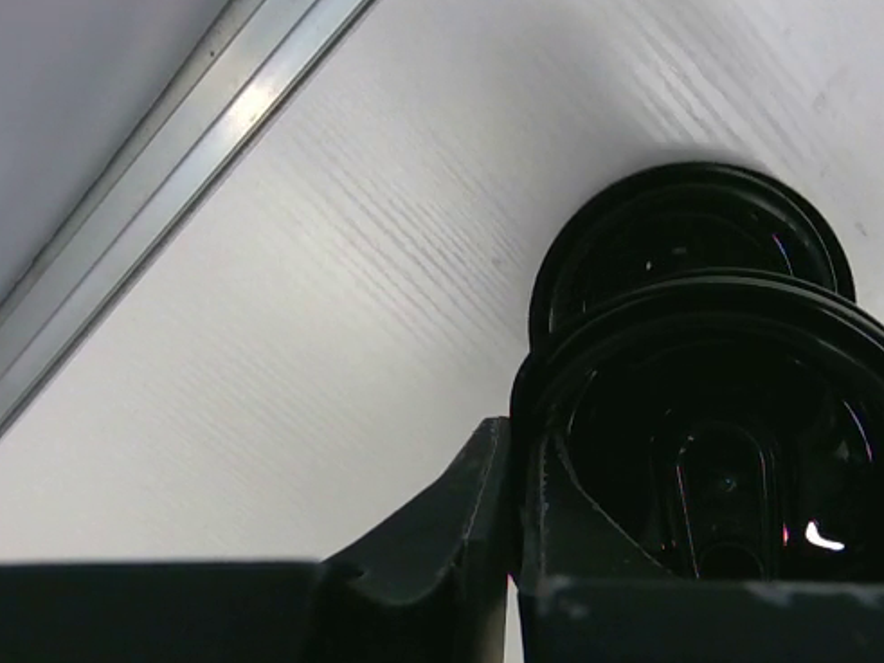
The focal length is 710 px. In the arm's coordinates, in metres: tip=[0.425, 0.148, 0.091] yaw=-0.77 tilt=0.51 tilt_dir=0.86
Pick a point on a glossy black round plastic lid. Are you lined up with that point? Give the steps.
Glossy black round plastic lid: at (748, 444)
Where the gripper would land: (538, 339)
Gap right in the picture ~ 0.047 m
Gap up in the picture ~ 0.000 m
Picture right, in the arm's axes = (cos(yaw), sin(yaw)) = (cos(-0.77), sin(-0.77)) = (0.718, -0.696)
Picture up, in the arm's axes = (-sin(yaw), cos(yaw)) = (0.696, 0.718)
Move = gap right * picture right + gap up * picture up = 0.047 * (0.718, -0.696) + 0.000 * (0.696, 0.718) = (0.034, -0.033) m
New position = tip + move = (0.425, 0.148) + (0.034, -0.033) = (0.459, 0.115) m
Distance to move = sqrt(0.034**2 + (-0.033)**2) = 0.047 m
Lined up (within 0.02 m)? 0.047 >= 0.02, so no
